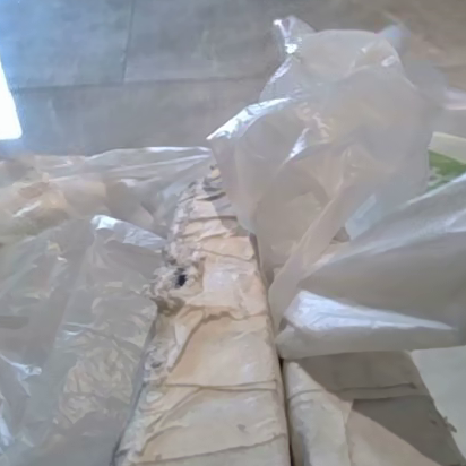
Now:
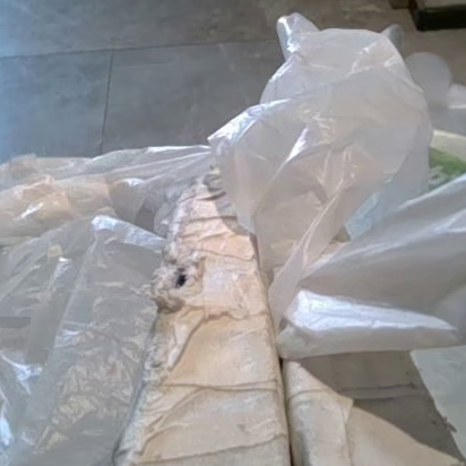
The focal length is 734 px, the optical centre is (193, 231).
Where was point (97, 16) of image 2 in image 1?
out of view
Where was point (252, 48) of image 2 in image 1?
out of view
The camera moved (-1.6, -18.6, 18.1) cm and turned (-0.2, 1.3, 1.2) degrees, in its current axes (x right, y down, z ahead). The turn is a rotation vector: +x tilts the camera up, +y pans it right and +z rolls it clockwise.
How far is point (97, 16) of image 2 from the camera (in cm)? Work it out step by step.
In image 1: out of view, so can't triangulate
Depth by eye ≈ 150.8 cm
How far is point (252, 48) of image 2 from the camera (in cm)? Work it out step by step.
In image 1: out of view, so can't triangulate
Depth by eye ≈ 138.5 cm
